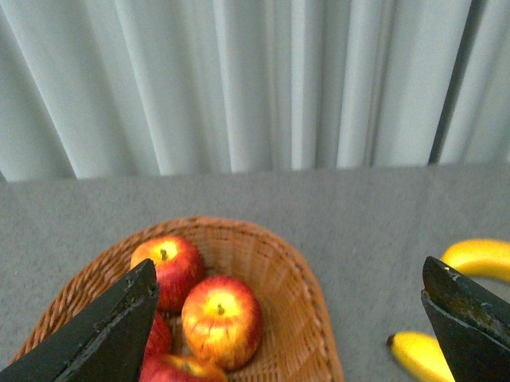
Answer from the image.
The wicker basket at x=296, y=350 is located 191 mm from the end effector's fingertips.
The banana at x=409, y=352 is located 230 mm from the end effector's fingertips.
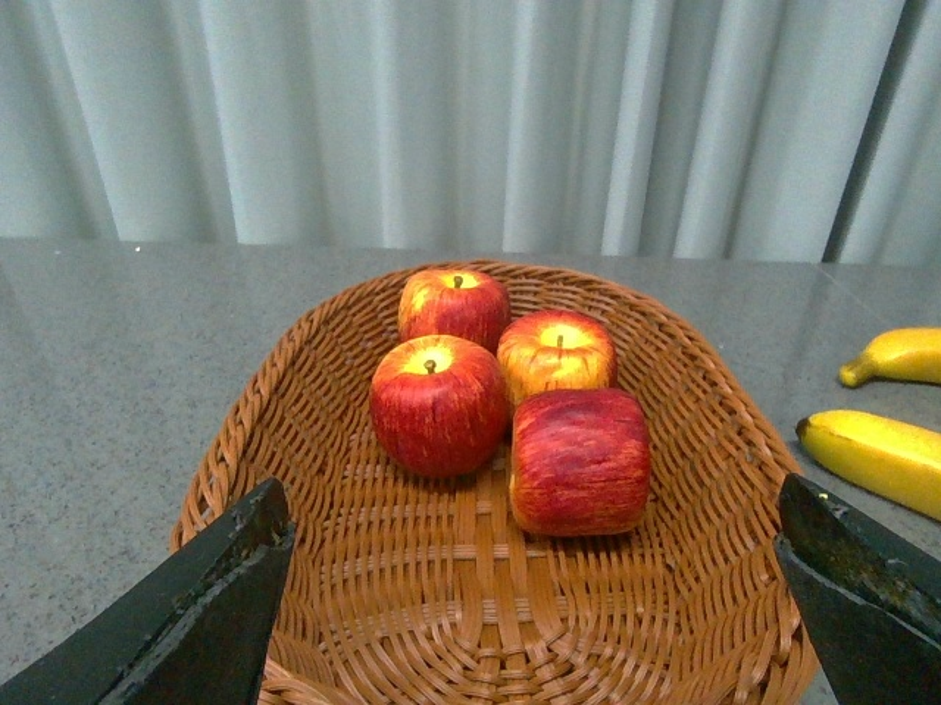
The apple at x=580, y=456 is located 149 mm from the end effector's fingertips.
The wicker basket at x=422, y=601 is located 172 mm from the end effector's fingertips.
